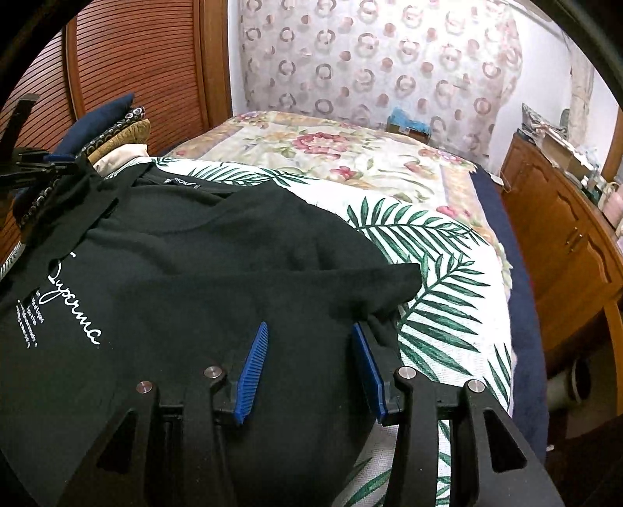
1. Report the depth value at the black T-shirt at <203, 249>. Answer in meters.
Approx. 0.140 m.
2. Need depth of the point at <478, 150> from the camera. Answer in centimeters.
Approx. 134.8 cm.
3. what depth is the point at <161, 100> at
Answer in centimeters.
Approx. 73.3 cm.
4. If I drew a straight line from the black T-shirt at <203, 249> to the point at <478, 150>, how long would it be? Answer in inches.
Approx. 78.9 in.
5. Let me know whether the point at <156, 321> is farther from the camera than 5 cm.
Yep.
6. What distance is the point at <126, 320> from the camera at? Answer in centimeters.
Approx. 10.4 cm.
